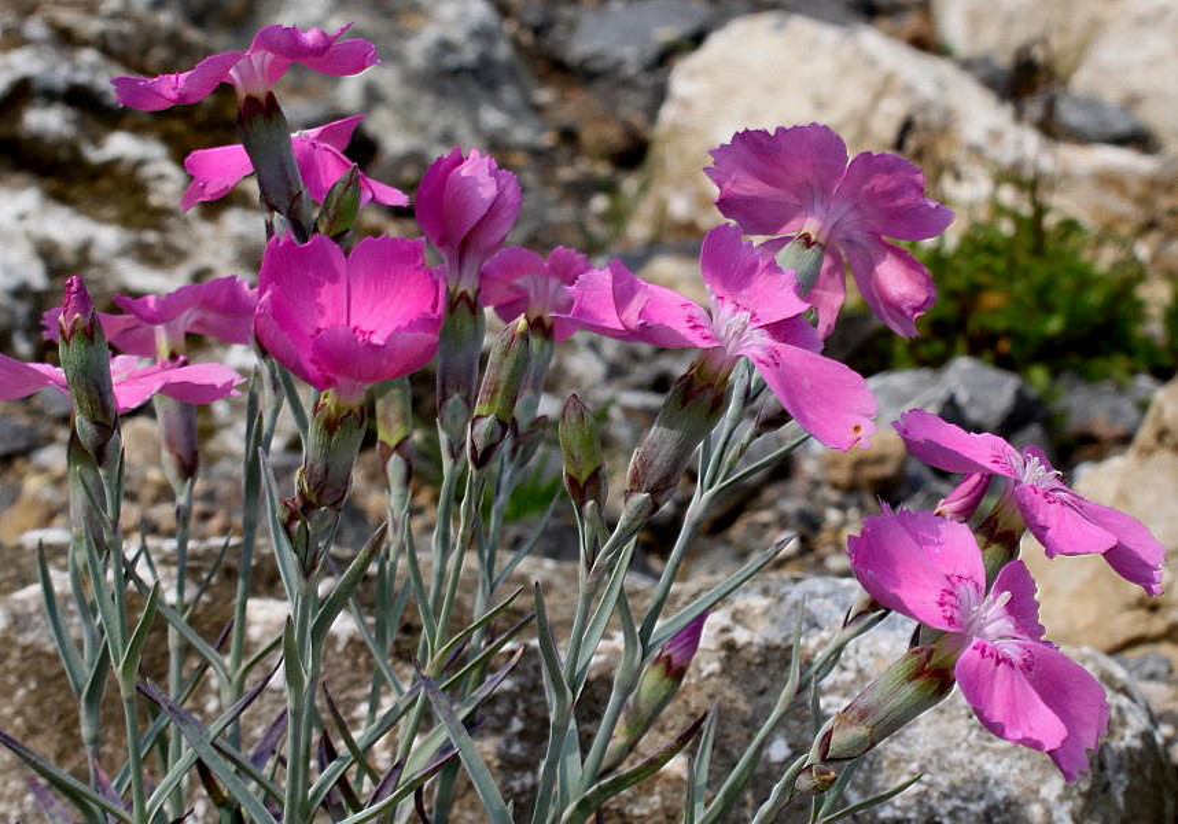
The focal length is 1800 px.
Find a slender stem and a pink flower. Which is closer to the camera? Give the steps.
Slender stem: at (246, 554), depth ≈ 22.2 cm
Pink flower: at (736, 333), depth ≈ 19.2 cm
Comparison: 19.2 < 22.2
Answer: pink flower
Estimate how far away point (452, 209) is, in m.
0.199
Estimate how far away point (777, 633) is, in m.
0.251
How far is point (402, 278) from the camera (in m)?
0.186
